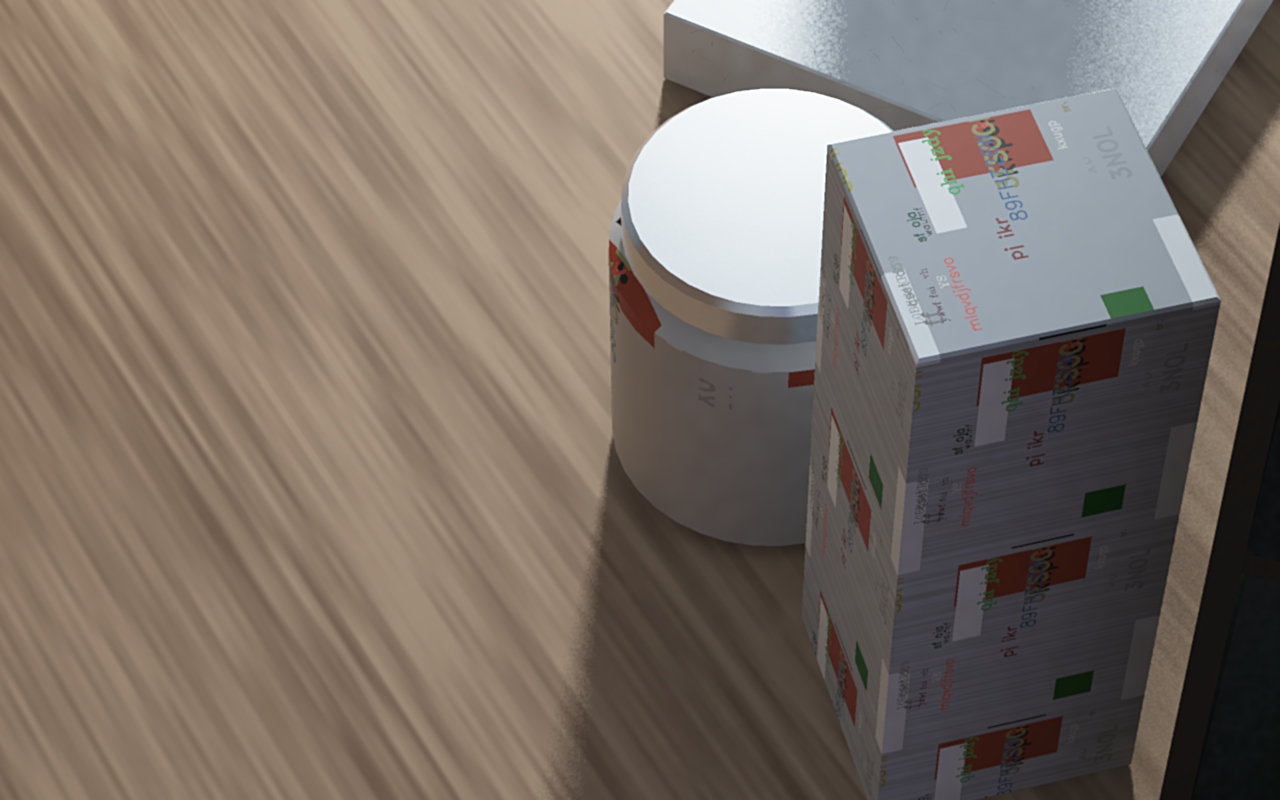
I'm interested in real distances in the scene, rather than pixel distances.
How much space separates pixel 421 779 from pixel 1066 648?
17.8cm

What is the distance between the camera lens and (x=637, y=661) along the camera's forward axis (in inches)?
36.28

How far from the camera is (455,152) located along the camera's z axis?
1043 millimetres

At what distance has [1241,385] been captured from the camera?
0.982 m

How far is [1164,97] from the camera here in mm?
1016

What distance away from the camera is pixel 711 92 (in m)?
1.055

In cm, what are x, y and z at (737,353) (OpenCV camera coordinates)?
(2.6, -1.2, 88.1)

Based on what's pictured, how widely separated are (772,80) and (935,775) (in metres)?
0.256

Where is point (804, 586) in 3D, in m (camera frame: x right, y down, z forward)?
(0.045, 0.051, 0.917)

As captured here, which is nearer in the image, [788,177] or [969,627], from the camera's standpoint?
[969,627]

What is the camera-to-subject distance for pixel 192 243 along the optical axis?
1.020 m

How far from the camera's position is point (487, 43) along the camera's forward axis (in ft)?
3.522

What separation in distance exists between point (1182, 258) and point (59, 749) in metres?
0.338

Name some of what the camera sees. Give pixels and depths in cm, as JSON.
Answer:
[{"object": "jar", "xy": [724, 309], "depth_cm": 87.0}]

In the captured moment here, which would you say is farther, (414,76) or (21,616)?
(414,76)

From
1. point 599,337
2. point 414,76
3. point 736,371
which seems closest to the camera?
point 736,371

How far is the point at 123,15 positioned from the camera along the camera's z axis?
108.3 centimetres

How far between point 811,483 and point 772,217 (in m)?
0.071
